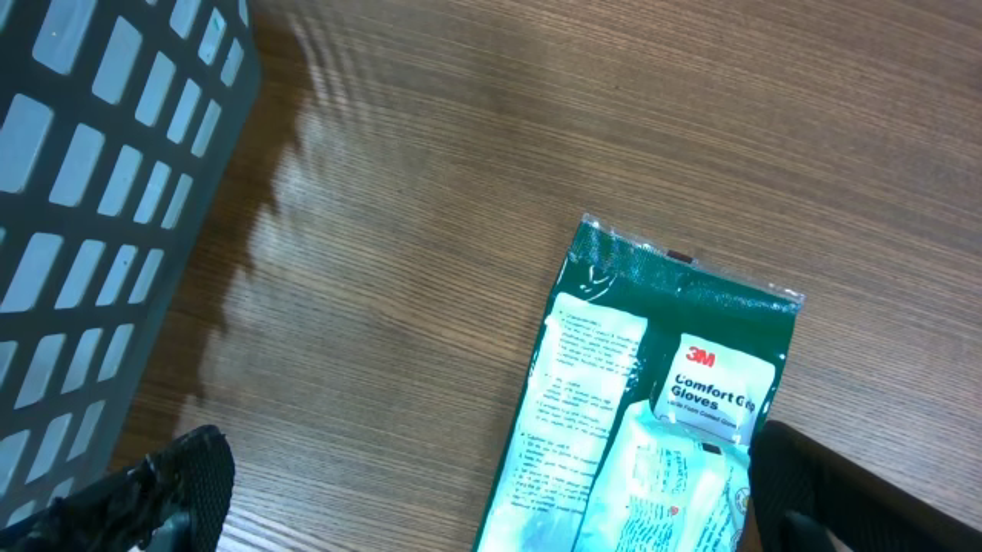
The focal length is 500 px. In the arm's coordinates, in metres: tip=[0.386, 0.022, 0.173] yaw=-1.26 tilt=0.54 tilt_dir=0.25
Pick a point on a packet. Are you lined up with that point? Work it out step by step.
Packet: at (663, 342)
Where the gripper would land: (477, 365)
Gap right in the picture ≈ 0.100 m
Gap up in the picture ≈ 0.014 m
Picture right, in the arm's axes = (cos(yaw), sin(yaw)) = (cos(-1.26), sin(-1.26)) = (0.306, -0.952)
Picture up, in the arm's axes = (-sin(yaw), cos(yaw)) = (0.952, 0.306)
Move = gap right × picture right + gap up × picture up = 0.100 × (0.306, -0.952) + 0.014 × (0.952, 0.306) = (0.044, -0.091) m
New position = tip + move = (0.386, 0.022) + (0.044, -0.091) = (0.430, -0.069) m
Distance to move = √(0.044² + (-0.091)²) = 0.101 m
Lined up (within 0.02 m)? 0.101 ≥ 0.02, so no
